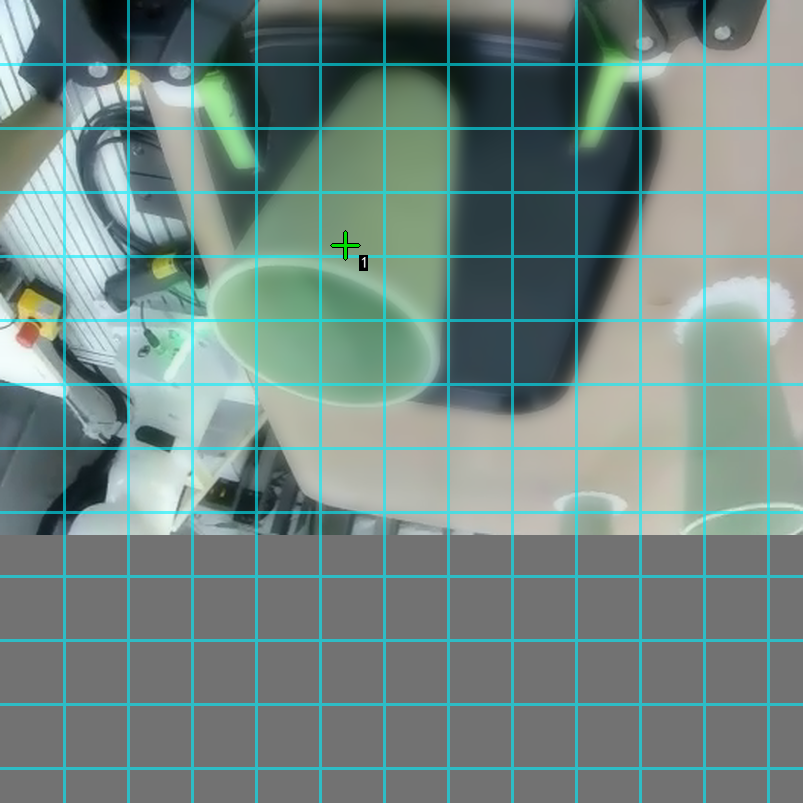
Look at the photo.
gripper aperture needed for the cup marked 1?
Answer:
Approximately 7.1 centimetres.
